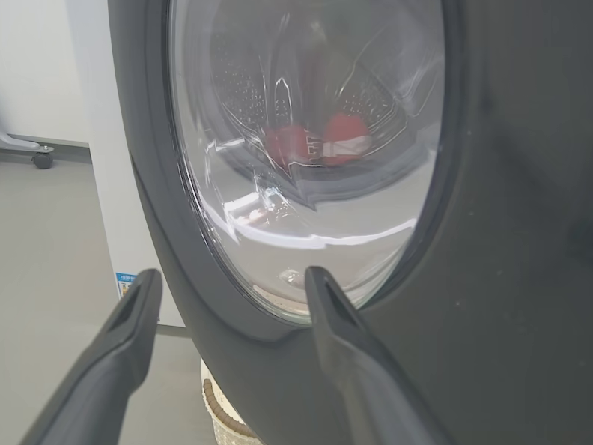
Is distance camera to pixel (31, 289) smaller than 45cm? No.
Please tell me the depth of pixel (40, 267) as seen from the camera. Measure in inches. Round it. 26in.
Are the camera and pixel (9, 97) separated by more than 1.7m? No.
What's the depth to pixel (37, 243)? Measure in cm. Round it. 72cm.
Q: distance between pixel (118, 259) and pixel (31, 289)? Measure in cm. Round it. 28cm.
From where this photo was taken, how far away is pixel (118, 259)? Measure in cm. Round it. 51cm.
